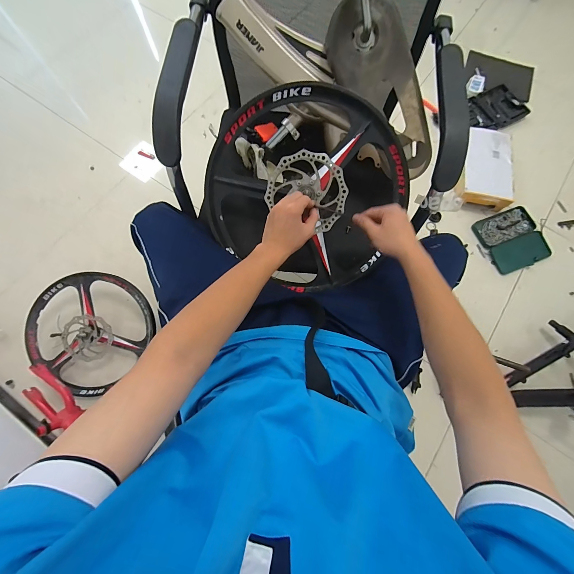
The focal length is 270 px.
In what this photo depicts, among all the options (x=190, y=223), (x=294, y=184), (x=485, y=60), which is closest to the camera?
(x=294, y=184)

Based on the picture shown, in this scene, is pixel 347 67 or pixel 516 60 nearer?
pixel 347 67

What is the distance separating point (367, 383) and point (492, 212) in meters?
1.141

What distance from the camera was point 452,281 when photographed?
595 mm

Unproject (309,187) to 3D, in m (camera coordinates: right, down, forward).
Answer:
(0.042, -0.189, 0.509)

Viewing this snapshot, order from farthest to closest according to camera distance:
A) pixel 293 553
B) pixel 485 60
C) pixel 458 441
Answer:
pixel 485 60 → pixel 458 441 → pixel 293 553

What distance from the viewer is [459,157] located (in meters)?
0.453

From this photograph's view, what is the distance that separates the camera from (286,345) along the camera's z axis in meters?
0.406

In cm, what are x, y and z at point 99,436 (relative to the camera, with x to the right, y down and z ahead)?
(-14.9, 11.9, 21.4)

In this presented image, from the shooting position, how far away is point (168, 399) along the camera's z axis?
27.0 cm

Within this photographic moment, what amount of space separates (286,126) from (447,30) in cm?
35.9

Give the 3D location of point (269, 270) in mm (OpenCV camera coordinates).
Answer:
(-28, -26, 429)

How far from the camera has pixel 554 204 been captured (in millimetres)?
1154

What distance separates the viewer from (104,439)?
0.213 metres

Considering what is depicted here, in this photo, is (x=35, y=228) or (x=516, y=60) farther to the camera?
(x=516, y=60)

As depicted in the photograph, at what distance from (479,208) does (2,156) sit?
2.138 meters

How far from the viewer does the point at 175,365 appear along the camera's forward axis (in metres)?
0.287

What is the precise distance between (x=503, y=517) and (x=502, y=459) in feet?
0.200

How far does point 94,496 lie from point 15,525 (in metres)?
0.039

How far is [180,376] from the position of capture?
0.943 ft

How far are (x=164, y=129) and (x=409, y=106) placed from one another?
0.471 metres

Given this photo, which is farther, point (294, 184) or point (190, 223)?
point (190, 223)

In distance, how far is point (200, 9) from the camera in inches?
21.04
